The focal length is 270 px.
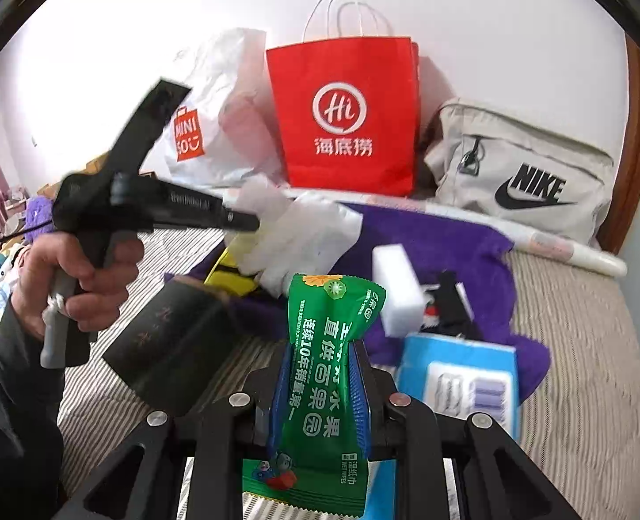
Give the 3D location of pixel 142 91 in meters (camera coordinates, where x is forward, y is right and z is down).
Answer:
(0.560, -0.517, -0.510)

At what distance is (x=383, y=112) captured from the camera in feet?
1.158

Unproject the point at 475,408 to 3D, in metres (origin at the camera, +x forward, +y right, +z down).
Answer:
(0.128, 0.095, 0.089)

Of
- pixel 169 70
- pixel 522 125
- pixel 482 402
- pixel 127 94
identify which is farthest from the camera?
pixel 127 94

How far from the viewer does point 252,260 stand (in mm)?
260

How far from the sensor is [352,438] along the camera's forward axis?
0.309 feet

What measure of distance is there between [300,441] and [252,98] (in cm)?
49.7

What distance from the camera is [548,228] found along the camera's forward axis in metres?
0.295

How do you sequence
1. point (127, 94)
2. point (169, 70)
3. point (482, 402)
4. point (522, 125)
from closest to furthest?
point (482, 402) → point (522, 125) → point (169, 70) → point (127, 94)

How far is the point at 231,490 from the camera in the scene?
4.2 cm

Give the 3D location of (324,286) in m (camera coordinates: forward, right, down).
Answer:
(0.139, 0.002, 0.014)

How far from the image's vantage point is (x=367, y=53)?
30.2 centimetres

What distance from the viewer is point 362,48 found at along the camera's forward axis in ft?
0.981

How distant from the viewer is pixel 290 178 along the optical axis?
0.492m

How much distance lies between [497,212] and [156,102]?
0.417 metres

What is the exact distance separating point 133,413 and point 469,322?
0.342m

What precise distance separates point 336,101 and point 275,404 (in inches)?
16.14

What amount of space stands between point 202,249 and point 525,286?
461 mm

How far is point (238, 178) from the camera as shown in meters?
0.459

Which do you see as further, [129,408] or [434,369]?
[129,408]

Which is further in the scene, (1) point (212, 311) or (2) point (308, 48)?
(2) point (308, 48)

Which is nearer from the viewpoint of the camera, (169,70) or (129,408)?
(129,408)

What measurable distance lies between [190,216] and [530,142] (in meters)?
0.433
